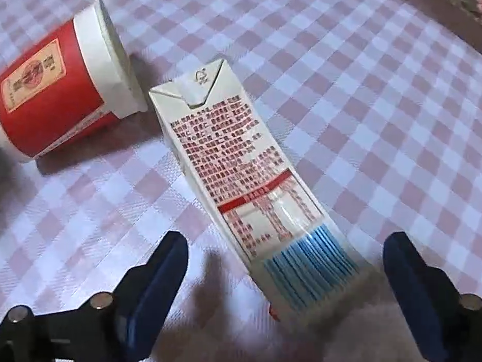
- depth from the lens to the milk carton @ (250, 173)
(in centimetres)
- Approximately 11.5 cm.
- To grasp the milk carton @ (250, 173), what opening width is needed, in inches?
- Approximately 1.4 in.
